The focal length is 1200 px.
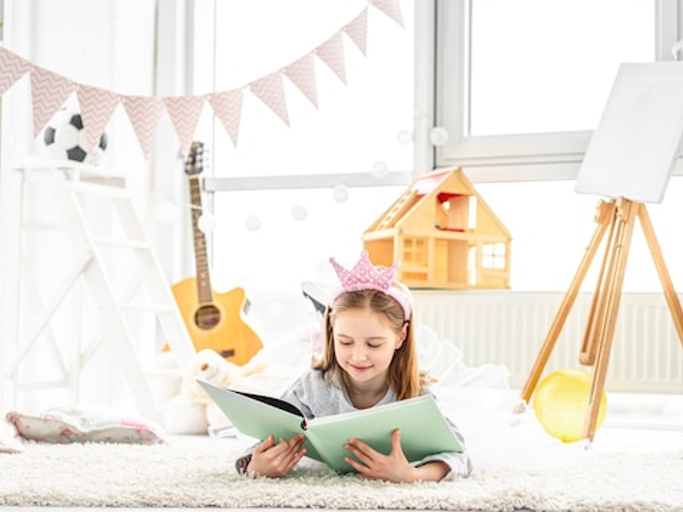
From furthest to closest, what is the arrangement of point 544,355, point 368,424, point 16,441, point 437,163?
point 437,163 > point 544,355 > point 16,441 > point 368,424

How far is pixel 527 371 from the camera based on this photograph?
149 inches

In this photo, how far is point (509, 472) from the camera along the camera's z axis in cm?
236

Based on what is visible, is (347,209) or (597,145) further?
(347,209)

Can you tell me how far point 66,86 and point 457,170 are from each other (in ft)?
4.37

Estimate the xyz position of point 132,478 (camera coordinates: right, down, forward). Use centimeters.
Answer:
(-39, 41, 223)

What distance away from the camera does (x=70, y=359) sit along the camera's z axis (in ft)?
13.7

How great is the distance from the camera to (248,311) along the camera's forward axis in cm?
422

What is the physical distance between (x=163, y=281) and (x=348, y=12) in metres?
1.20

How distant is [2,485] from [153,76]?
2608 mm

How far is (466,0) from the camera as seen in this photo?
4126 mm

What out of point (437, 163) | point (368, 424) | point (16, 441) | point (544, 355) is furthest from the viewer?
point (437, 163)

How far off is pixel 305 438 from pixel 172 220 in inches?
88.1

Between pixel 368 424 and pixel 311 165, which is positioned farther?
pixel 311 165

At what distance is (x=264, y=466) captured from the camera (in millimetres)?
2167

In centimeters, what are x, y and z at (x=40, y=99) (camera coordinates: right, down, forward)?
(-74, -39, 297)

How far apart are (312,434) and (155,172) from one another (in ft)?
8.37

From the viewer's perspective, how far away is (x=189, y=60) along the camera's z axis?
176 inches

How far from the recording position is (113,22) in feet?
13.8

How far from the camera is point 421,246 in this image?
379 cm

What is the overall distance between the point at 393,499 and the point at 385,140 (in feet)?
8.09

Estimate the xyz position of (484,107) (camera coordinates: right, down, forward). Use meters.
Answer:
(0.49, -0.51, 4.14)

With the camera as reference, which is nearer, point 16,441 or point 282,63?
point 16,441
